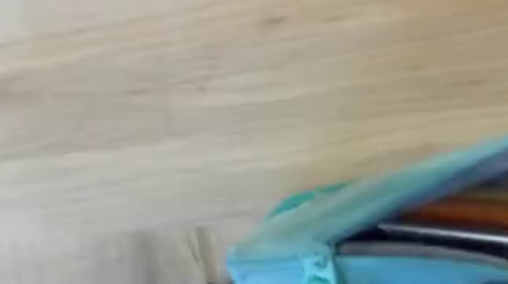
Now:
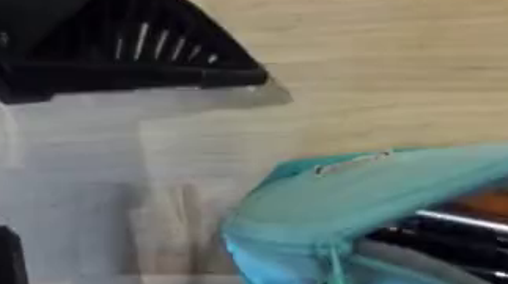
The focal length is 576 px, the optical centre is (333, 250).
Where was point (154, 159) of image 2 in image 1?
[168, 205]
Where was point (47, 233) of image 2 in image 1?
out of view
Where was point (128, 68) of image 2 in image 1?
moved
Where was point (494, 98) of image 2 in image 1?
[495, 110]
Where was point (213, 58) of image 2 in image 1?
moved
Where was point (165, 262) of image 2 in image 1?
out of view
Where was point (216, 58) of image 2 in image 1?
moved
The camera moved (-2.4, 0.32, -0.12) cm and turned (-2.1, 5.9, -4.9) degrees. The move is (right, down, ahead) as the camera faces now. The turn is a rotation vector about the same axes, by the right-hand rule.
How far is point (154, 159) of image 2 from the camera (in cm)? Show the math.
In image 1: (168, 205)
Lens distortion: small
Corrected for the turn = (168, 205) rotated by (2.1, -5.9, 4.9) degrees = (106, 165)
Disparity in x = 106 - 154 = -48 px
Pixels from centre = 106 - 333 = -227 px
Depth = (focal length * move right - pixels from centre * move ahead) / disparity = (576 * (-2.4) - (-227) * (-0.12)) / (-48) = (-1382.4 - 27.24) / (-48) = -1409.64 / (-48) = 29.4 cm
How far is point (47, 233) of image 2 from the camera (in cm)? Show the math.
In image 1: out of view, so can't triangulate
Estimated depth ~ 29.0 cm
